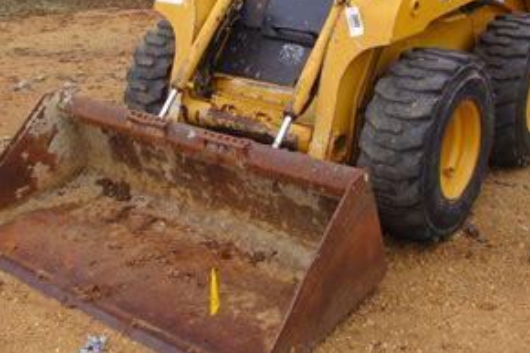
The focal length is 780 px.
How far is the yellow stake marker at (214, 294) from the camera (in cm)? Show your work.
Edges: (214, 267), (214, 315)
Actual size across the view ≈ 20.4 cm
Size in pixels = 315 - 267 = 48 px
Depth = focal length · actual size / size in pixels = 780 · 20.4 / 48 = 331.5 cm
